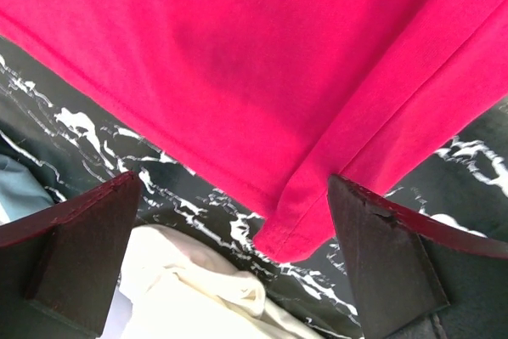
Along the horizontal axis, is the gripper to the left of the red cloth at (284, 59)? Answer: yes
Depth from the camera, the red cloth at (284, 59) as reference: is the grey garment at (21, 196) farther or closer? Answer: farther
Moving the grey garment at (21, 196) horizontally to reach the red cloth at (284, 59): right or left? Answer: right
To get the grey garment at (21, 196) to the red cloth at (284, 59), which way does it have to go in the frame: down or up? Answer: up
